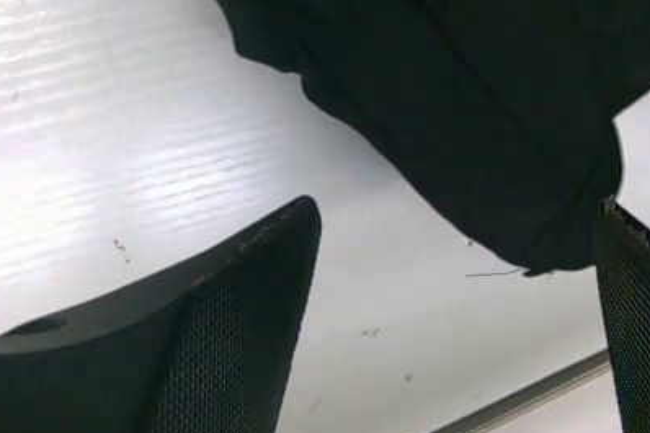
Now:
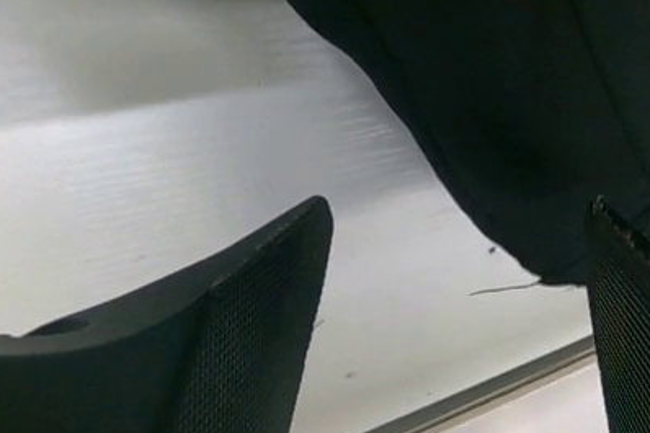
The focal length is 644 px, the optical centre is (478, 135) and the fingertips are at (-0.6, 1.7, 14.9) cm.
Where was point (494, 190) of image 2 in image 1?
[456, 189]
